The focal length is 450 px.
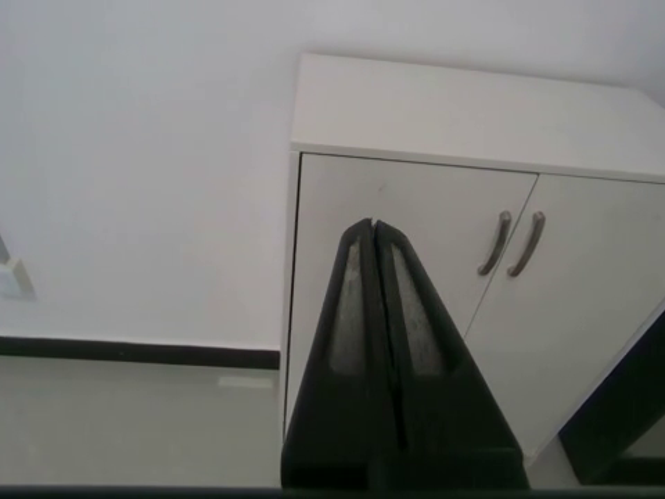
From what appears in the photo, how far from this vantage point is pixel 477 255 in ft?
1.521

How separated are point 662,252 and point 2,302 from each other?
102.4cm

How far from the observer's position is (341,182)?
0.394 metres

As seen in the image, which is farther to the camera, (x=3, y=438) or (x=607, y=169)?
(x=3, y=438)

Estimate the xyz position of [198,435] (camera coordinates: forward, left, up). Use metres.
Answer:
(0.852, 0.253, -0.351)

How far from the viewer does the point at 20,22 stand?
540 mm

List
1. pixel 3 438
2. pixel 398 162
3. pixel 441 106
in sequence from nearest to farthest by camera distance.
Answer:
pixel 398 162, pixel 441 106, pixel 3 438

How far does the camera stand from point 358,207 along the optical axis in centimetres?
41.3

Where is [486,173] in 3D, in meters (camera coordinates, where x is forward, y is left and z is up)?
(0.399, -0.135, 0.066)

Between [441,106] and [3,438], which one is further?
[3,438]

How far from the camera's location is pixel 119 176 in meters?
0.671

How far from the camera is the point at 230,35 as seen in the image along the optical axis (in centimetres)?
55.2

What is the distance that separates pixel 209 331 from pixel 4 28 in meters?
0.573

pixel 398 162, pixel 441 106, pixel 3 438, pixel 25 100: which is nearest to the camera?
pixel 398 162

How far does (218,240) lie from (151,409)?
1.264 ft

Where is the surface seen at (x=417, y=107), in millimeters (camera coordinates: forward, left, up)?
(460, -85, 143)

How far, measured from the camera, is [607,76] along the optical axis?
0.597m

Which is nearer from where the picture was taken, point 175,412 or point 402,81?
point 402,81

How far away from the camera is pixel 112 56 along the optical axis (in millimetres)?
563

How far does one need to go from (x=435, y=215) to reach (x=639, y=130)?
0.257m

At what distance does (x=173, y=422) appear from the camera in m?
0.866

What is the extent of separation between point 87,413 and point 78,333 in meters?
0.155

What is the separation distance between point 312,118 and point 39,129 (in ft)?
1.440
